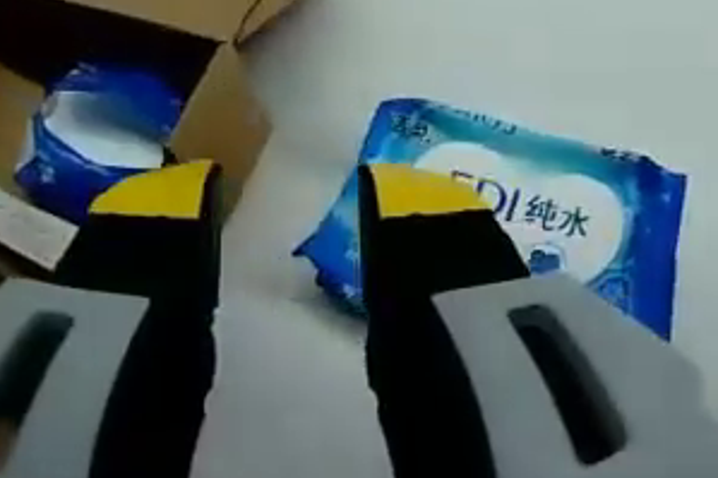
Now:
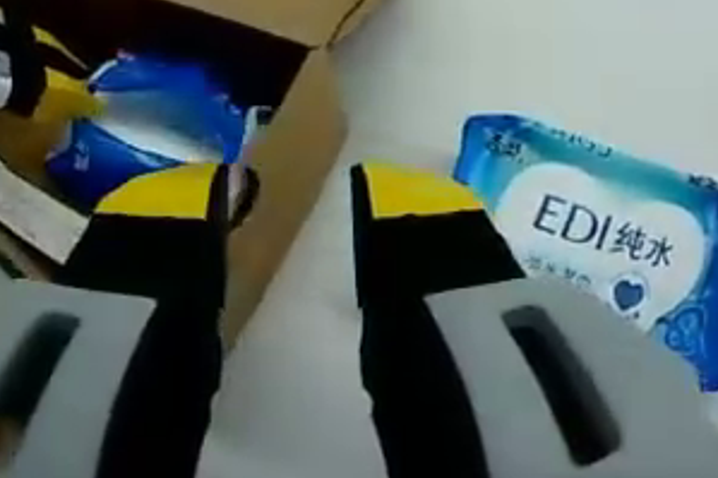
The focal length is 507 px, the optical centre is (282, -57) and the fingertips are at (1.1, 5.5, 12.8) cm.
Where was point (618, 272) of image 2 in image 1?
[530, 242]
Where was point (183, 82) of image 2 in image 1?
[131, 86]
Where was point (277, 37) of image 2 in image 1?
[194, 35]
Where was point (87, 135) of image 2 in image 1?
[45, 143]
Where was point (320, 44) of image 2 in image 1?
[227, 39]
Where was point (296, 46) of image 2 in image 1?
[208, 43]
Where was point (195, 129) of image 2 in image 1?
[144, 128]
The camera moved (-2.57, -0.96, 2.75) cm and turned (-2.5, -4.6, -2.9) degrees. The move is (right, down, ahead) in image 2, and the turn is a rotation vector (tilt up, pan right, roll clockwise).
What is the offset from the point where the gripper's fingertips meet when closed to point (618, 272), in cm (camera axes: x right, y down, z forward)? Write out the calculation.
Match in image 1: (530, 242)
Lens distortion: too large to triangulate
Depth by eye ≈ 14.6 cm
Right of the camera ≈ 14.4 cm
Down from the camera ≈ 14.1 cm
Offset = (right, down, depth) − fingertips = (14.4, 14.1, 14.6) − (1.1, 5.5, 12.8) = (13.3, 8.6, 1.8) cm
Would closing now pinch that exact spot? no
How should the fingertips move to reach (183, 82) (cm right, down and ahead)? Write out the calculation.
Match in image 1: (131, 86)
Lens distortion: too large to triangulate
Depth by eye ≈ 26.5 cm
Right of the camera ≈ -5.4 cm
Down from the camera ≈ 7.6 cm
Offset = (right, down, depth) − fingertips = (-5.4, 7.6, 26.5) − (1.1, 5.5, 12.8) = (-6.5, 2.1, 13.7) cm
Would closing now pinch that exact spot? no
